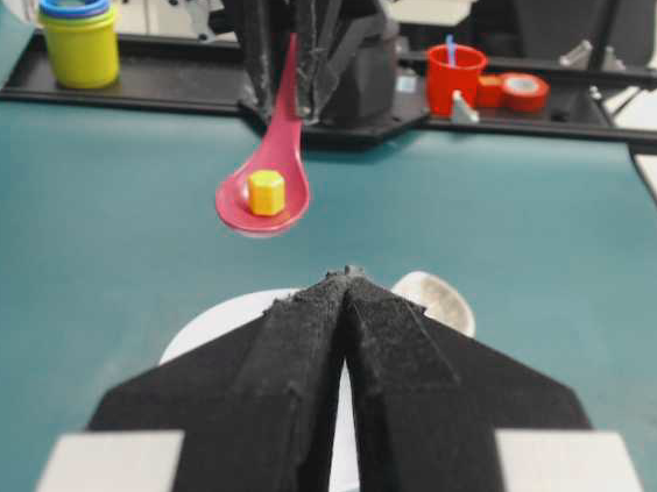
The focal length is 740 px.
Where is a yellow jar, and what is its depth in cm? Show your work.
Location: (79, 43)
Edges: (48, 52), (117, 46)
Size in pixels = √((117 - 48)² + (52 - 46)²) = 69 px
Actual size ≈ 6.7 cm
Depth = focal length · actual size / size in pixels = 740 · 6.7 / 69 = 71.9 cm
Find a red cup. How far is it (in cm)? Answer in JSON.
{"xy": [457, 77], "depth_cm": 79.2}
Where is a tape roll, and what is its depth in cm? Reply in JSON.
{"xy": [523, 92], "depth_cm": 81.2}
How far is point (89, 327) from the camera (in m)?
0.497
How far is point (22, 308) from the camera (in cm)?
50.4
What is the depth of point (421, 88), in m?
0.832
